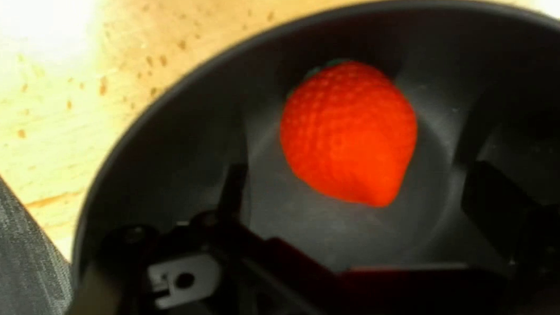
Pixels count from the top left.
The depth at the surface at 476,107 is fourteen centimetres.
The surface at 520,129 lies at a distance from the surface at 128,110 of about fourteen centimetres.
From the lens, the surface at 128,110 is about fifteen centimetres away.
